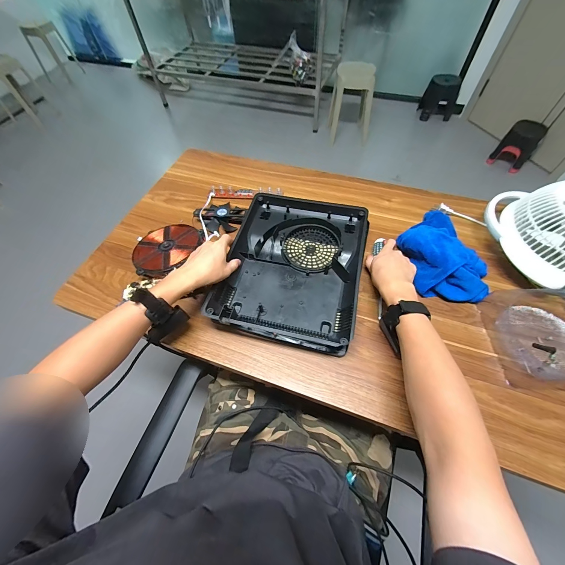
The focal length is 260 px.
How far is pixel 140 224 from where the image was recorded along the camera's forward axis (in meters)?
0.695

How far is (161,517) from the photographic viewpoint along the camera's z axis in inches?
12.58

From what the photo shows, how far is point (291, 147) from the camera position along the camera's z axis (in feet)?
7.865

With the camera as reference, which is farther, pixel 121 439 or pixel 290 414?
pixel 121 439

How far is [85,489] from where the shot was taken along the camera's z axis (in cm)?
73.1

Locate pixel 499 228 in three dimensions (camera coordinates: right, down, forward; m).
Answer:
(0.461, -0.114, 0.556)

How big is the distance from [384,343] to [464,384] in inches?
6.85

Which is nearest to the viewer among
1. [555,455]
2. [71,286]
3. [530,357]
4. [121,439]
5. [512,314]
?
[555,455]

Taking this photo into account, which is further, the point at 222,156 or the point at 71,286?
the point at 222,156

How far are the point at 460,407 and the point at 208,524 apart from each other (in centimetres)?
33.4

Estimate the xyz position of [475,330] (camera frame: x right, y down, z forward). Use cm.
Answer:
(37.0, 9.1, 50.1)

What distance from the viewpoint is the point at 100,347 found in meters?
0.365

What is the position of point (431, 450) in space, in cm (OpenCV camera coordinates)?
(17.3, 19.6, 30.5)

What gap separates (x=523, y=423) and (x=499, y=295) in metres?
0.227

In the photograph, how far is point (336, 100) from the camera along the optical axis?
192.1cm

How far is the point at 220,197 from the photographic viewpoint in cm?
72.6

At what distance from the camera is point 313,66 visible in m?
2.072

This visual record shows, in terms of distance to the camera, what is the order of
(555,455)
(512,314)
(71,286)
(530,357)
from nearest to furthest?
1. (555,455)
2. (530,357)
3. (512,314)
4. (71,286)

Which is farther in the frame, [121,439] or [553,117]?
[553,117]

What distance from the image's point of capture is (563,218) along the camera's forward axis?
18.88 inches

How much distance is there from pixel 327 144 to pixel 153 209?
1967 millimetres

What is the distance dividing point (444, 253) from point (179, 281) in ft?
1.659

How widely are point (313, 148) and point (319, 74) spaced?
20.57 inches
